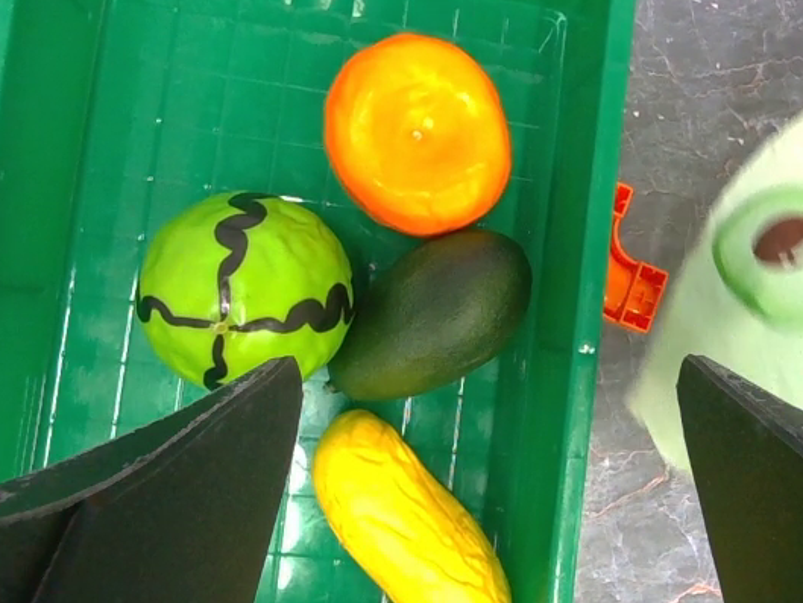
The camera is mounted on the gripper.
Operator: State the distance between the gripper fingertips and the green tray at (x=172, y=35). Measure in millimeters. A rough figure will do.
Robot: 254 mm
Operator: If we only count the gripper's forward direction, how far is the dark green avocado-like fruit at (x=445, y=306) from the fingertips? Measure in millimeters. A rough figure will do.
Robot: 83 mm
Operator: Should the end effector go left or right so it's aligned with the round orange fruit at (x=418, y=129)?
Robot: left
Operator: How far should the end effector advance along its axis to be level with the round orange fruit at (x=418, y=129)? Measure in millimeters. A rough figure will do.
Robot: 137 mm
Operator: is it lined up with the dark green avocado-like fruit at (x=445, y=306) within 40 mm or not
Robot: no
Operator: lateral delta fingertips to the oblong yellow fruit at (x=404, y=526)
Measure in millimeters. A rough figure will do.
Robot: left: 36 mm
Operator: how much further forward from the gripper tips to the oblong yellow fruit at (x=404, y=526)
Measure in millimeters. A rough figure will do.
Robot: 16 mm
